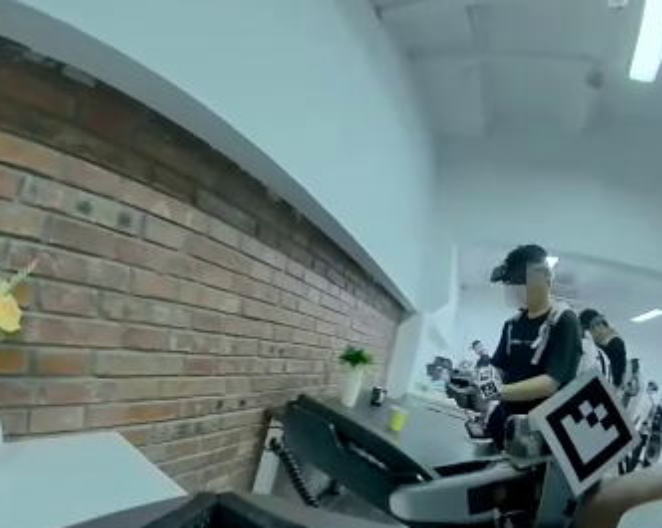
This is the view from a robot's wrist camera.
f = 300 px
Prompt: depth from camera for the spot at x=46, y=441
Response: Roughly 29.4 cm from the viewpoint.

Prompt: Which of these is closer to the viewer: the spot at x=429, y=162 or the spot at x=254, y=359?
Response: The spot at x=254, y=359 sits closer.

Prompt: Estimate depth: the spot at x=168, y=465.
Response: That's 55.2 cm.

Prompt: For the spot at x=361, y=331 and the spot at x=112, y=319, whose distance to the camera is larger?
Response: The spot at x=361, y=331 is further.

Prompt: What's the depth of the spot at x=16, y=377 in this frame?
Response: About 27.6 cm from the camera.

